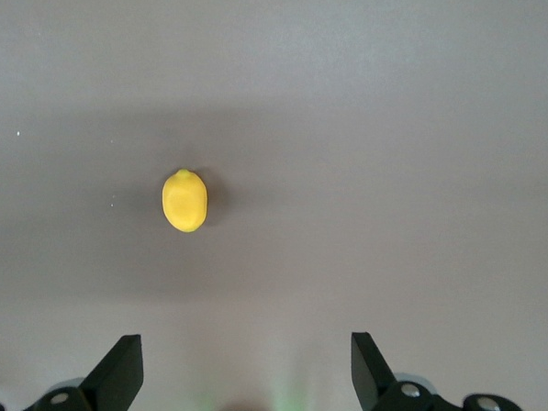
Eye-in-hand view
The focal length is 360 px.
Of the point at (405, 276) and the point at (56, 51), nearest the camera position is the point at (56, 51).
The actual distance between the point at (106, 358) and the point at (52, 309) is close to 58.9cm.
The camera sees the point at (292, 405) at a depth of 68.5cm.
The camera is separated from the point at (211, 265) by 58.0cm.
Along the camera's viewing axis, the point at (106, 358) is 12.9cm out.
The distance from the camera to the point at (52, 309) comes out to 60.5cm.
